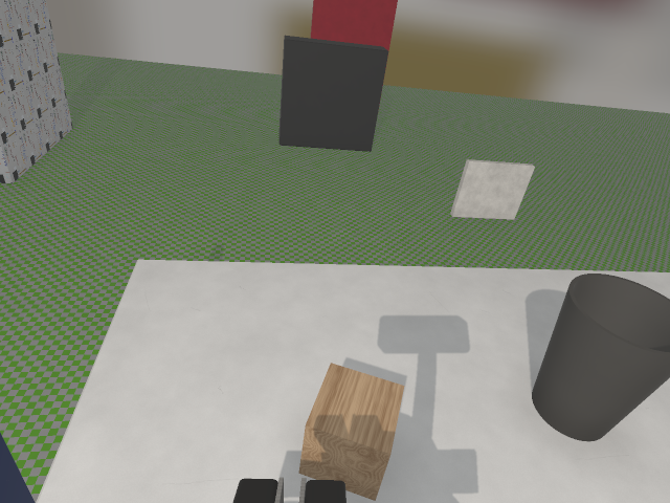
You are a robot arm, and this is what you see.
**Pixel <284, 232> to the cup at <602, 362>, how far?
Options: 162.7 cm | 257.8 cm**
162.7 cm

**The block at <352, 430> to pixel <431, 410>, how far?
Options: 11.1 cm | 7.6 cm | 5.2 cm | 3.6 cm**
11.1 cm

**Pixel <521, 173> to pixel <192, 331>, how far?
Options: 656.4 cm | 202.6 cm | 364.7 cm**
202.6 cm

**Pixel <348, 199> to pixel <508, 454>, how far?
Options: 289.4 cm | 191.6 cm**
191.6 cm

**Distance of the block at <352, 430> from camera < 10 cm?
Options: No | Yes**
No

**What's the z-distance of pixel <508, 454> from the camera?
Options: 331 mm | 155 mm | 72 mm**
331 mm

